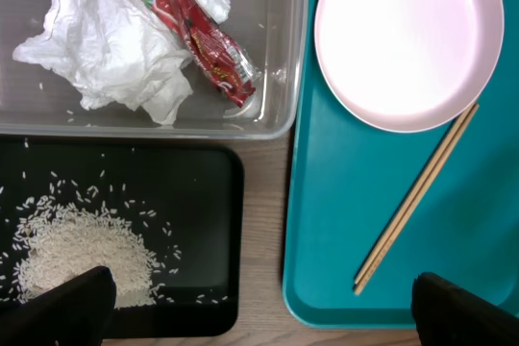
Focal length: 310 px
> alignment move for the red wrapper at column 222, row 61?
Adjust 1.4 inches left and 1.6 inches up.
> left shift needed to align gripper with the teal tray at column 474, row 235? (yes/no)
No
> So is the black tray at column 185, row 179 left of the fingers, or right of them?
Left, judging by the image.
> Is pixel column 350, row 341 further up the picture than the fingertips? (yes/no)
No.
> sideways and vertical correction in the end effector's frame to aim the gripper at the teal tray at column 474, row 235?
It's 9.5 inches right and 5.9 inches down in the gripper's frame.
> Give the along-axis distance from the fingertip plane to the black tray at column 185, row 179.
8.1 inches in the pointing direction.
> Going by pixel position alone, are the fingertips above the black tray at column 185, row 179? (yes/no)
No.
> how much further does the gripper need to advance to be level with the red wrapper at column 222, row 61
Something like 8.3 inches.
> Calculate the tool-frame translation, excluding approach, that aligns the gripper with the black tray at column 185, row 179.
It's 3.1 inches left and 2.7 inches down.
